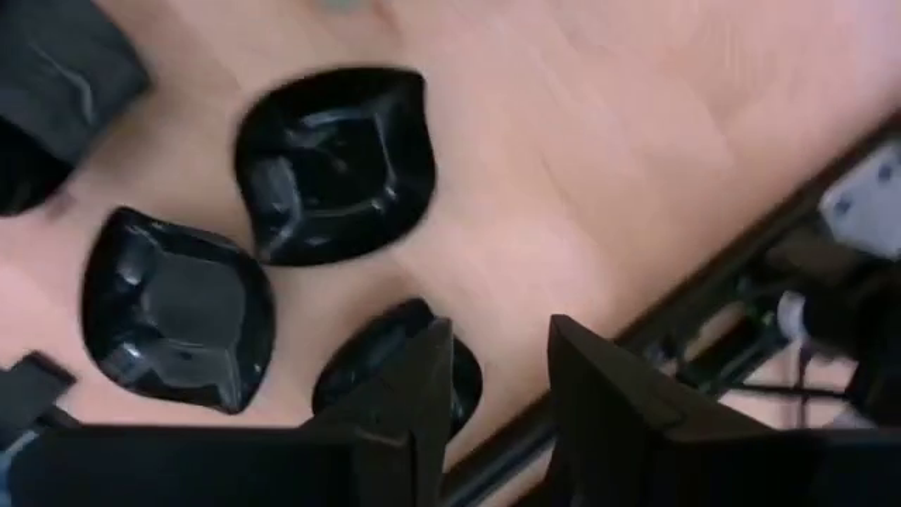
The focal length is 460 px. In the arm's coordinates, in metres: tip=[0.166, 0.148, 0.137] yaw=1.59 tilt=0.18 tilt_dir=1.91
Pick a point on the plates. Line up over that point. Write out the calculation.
Plates: at (332, 162)
Spot straight below the gripper: (430, 215)
Gap right in the picture ≈ -0.043 m
Gap up in the picture ≈ 0.031 m
Picture right, in the arm's axes = (cos(yaw), sin(yaw)) = (cos(1.59), sin(1.59)) = (-0.019, 1.000)
Picture up, in the arm's axes = (-sin(yaw), cos(yaw)) = (-1.000, -0.019)
Move = gap right * picture right + gap up * picture up = -0.043 * (-0.019, 1.000) + 0.031 * (-1.000, -0.019) = (-0.030, -0.044) m
Goal = tip + move = (0.166, 0.148) + (-0.030, -0.044) = (0.136, 0.104) m
Length of the move = sqrt((-0.030)^2 + (-0.044)^2) = 0.053 m
Lined up already (within 0.02 m)? 0.053 >= 0.02, so no
